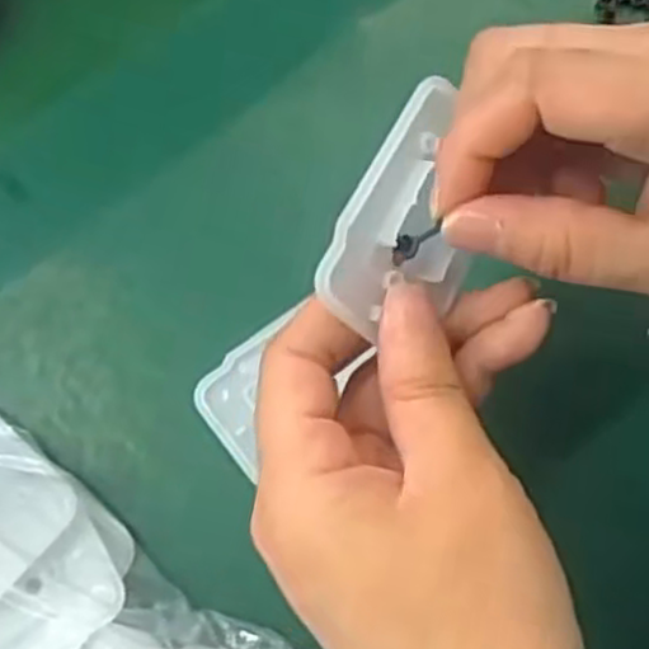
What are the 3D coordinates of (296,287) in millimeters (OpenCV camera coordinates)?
(-10, -14, 338)

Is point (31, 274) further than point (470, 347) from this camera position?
Yes

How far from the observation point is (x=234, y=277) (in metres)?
0.34

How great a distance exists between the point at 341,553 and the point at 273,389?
0.04m

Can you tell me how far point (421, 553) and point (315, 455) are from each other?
0.03m

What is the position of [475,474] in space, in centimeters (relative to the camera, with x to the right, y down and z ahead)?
(3.2, 3.1, 20.3)

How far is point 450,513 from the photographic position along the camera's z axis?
0.20 m

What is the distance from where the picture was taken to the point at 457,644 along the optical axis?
18.8 cm

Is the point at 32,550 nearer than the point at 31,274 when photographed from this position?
Yes

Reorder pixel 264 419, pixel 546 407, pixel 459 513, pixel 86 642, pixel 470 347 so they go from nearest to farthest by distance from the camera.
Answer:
pixel 459 513, pixel 264 419, pixel 470 347, pixel 86 642, pixel 546 407

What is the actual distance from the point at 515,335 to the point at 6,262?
19.0 cm

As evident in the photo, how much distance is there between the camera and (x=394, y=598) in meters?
0.19

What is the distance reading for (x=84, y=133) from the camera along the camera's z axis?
360 millimetres

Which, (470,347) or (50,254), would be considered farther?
(50,254)

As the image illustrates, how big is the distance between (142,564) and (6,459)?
0.05 meters

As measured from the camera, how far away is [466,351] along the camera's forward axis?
24.5cm

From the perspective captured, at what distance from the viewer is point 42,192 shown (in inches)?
13.79

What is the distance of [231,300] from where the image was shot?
336mm

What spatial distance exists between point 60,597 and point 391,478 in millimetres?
127

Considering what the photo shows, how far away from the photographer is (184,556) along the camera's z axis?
0.998ft

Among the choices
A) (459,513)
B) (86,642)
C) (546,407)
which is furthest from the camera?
(546,407)

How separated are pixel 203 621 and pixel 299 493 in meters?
0.10

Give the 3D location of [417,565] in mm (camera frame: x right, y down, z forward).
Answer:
(19, 47, 192)
